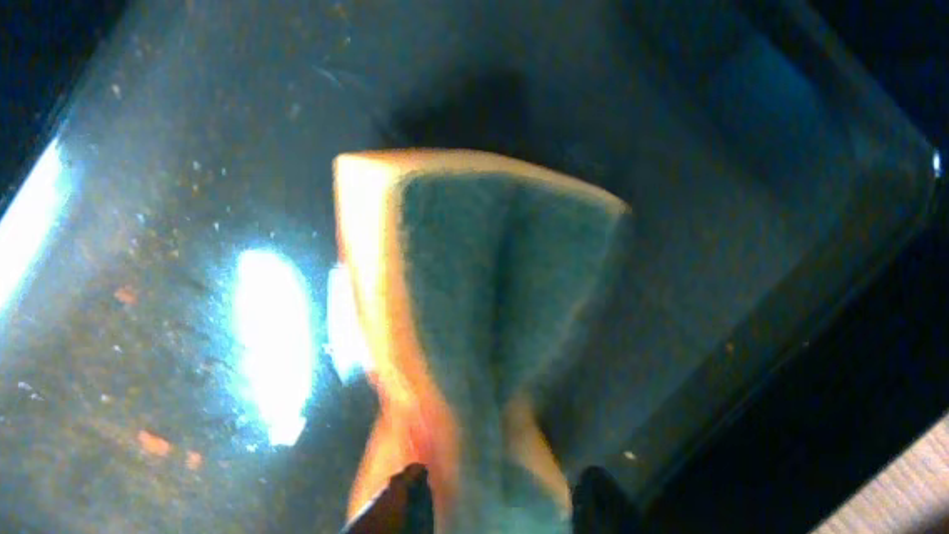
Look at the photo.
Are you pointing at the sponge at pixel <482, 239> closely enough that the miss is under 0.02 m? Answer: nope
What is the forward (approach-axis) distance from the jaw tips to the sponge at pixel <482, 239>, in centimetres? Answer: 3.2 cm or so.
